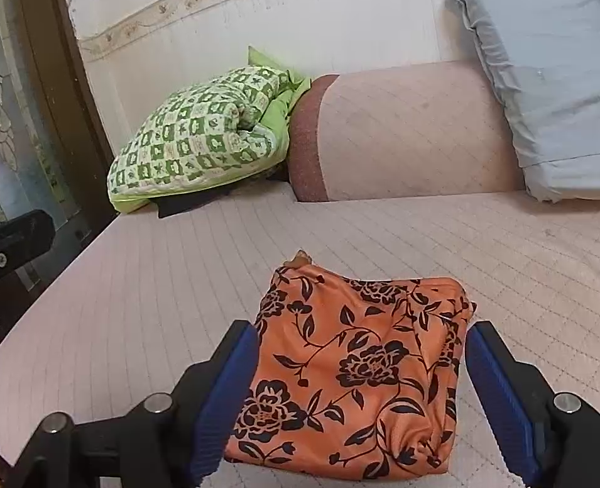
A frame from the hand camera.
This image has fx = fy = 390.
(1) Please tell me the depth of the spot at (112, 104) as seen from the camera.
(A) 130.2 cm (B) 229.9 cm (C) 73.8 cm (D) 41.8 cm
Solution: A
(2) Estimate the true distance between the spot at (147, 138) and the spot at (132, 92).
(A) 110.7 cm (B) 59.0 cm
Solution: B
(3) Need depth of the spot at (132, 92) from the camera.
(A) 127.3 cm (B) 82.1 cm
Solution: A
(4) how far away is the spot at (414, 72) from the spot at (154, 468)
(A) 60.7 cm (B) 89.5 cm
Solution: B
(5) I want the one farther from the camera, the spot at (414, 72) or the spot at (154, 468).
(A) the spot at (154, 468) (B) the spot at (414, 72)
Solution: B
